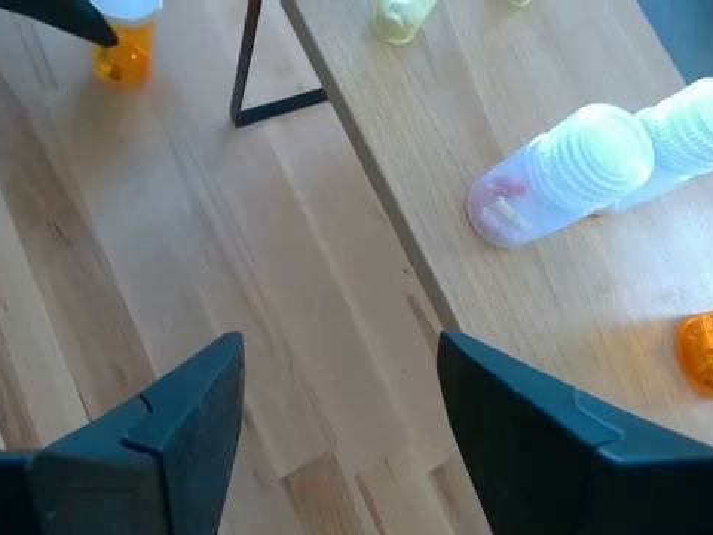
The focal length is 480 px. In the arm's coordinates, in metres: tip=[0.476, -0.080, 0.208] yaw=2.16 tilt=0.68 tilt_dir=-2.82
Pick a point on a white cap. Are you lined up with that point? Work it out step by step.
White cap: at (593, 162)
Spot straight below the gripper: (250, 390)
Gap right in the image ~ 0.086 m
Gap up in the image ~ 0.062 m
Image right, in the arm's axes = (cos(yaw), sin(yaw)) = (cos(2.16), sin(2.16)) = (-0.556, 0.831)
Image up, in the arm's axes = (-sin(yaw), cos(yaw)) = (-0.831, -0.556)
Move = gap right * image right + gap up * image up = 0.086 * (-0.556, 0.831) + 0.062 * (-0.831, -0.556) = (-0.099, 0.037) m
Target = tip + move = (0.476, -0.080) + (-0.099, 0.037) = (0.377, -0.043) m
Length of the move = sqrt((-0.099)**2 + 0.037**2) = 0.106 m
Lined up (within 0.02 m)? 0.106 >= 0.02, so no
